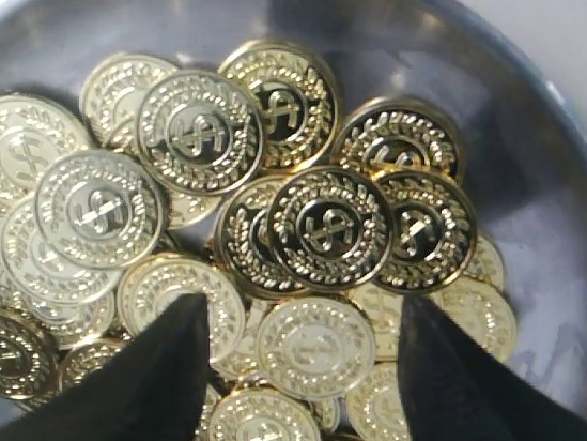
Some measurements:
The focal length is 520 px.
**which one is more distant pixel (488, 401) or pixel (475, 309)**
pixel (475, 309)

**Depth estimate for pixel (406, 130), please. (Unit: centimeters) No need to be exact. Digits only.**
13

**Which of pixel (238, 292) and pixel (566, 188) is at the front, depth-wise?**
pixel (566, 188)

